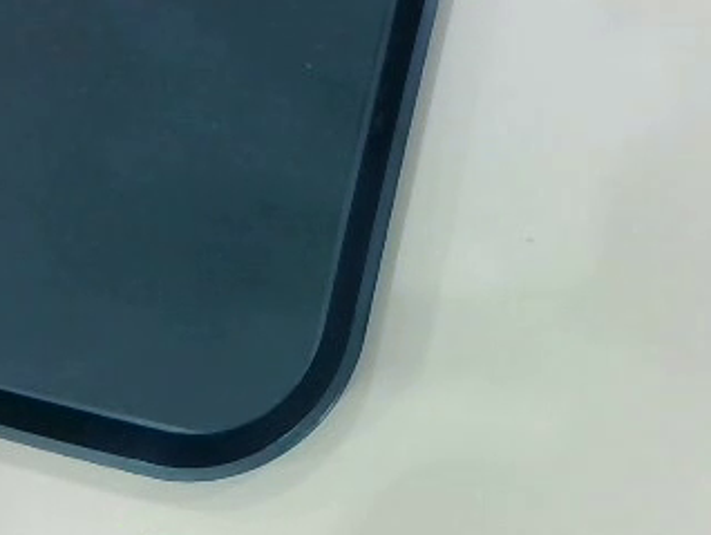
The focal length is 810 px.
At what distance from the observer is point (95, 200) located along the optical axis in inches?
10.96

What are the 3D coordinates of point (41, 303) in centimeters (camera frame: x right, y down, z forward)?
(-11.3, 1.1, 27.5)

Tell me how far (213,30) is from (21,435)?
159 mm

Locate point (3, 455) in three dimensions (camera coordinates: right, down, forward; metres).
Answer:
(-0.131, 0.067, 0.274)

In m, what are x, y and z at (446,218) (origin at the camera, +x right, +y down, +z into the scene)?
(0.031, -0.017, 0.280)

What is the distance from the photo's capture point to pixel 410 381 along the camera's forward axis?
0.275 metres

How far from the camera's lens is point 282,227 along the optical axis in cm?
27.6

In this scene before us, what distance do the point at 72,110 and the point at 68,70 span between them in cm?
1.6

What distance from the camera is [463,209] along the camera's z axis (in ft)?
0.919

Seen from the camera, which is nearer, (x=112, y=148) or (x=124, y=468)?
(x=124, y=468)

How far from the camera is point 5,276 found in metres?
0.276

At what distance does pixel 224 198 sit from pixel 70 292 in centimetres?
6.4

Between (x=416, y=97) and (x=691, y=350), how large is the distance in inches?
5.27

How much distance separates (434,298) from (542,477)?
0.074 metres

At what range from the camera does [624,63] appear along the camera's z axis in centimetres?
28.5

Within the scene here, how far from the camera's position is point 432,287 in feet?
0.911

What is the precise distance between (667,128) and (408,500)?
0.542 ft

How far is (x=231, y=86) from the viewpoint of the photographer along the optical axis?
281 millimetres

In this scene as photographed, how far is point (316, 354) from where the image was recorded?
0.270 metres
